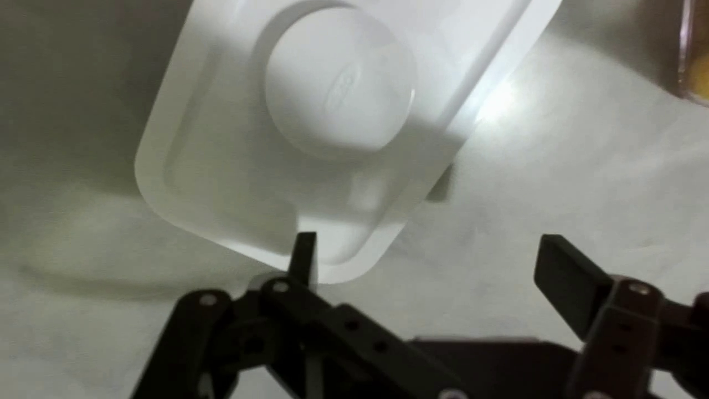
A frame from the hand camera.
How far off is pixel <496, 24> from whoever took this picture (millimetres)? Looks like 164 mm.
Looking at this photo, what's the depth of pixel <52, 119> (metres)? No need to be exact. It's 0.17 m away.
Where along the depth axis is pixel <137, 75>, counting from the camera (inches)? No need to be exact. About 6 in.
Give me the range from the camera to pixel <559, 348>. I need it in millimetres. It's roughly 94 mm from the lens.
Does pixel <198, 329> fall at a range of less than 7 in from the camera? yes
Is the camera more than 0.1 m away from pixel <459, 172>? yes
